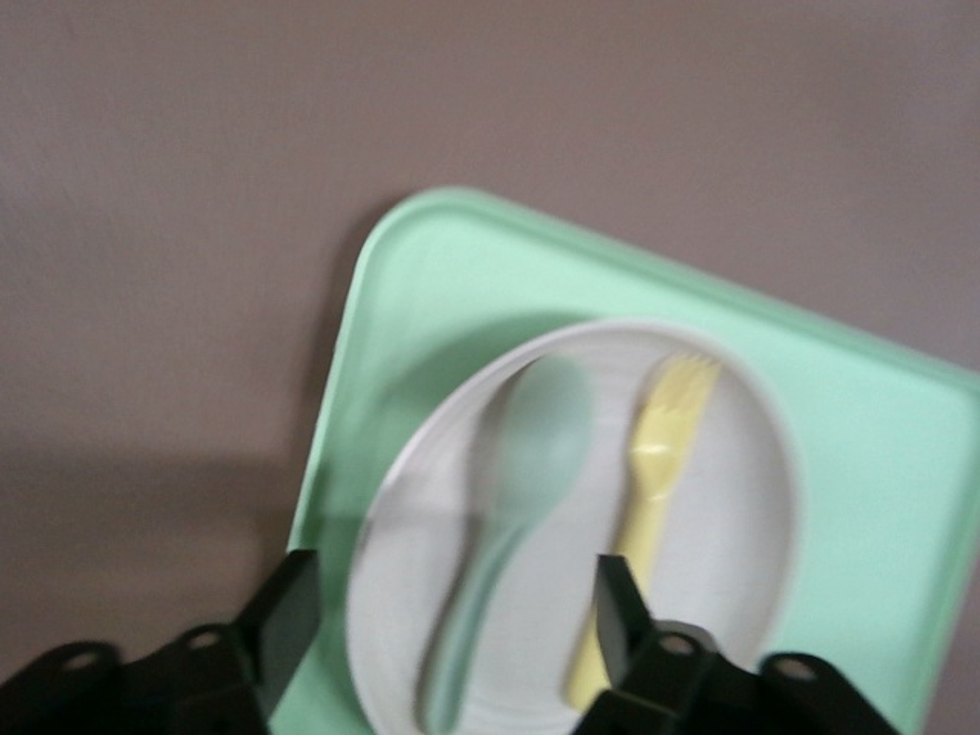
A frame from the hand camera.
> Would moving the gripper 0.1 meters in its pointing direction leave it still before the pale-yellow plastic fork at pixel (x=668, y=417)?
no
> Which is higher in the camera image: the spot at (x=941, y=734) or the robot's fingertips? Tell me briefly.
The robot's fingertips are higher in the camera image.
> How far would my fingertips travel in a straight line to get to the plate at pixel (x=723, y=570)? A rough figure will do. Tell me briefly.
approx 0.14 meters
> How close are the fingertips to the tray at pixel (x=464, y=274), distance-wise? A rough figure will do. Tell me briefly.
0.10 meters, roughly.
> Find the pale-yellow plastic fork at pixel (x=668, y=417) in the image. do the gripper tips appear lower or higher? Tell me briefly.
The gripper tips are lower in the image.
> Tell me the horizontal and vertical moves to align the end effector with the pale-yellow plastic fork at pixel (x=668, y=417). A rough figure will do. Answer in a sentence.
Shift it 0.08 meters to the right and 0.04 meters up.
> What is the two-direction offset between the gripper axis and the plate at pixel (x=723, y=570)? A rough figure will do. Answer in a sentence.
The in-plane displacement from the gripper axis to the plate at pixel (x=723, y=570) amounts to 0.11 meters to the right and 0.03 meters down.
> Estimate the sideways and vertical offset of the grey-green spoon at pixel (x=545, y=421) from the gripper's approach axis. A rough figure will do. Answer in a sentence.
Aligning the claw with the grey-green spoon at pixel (x=545, y=421) in the tool frame takes 0.03 meters to the right and 0.04 meters up.
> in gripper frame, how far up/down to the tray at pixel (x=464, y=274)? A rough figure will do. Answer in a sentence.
The up/down offset of the tray at pixel (x=464, y=274) from the tool axis, in gripper coordinates, is 0.09 meters up.
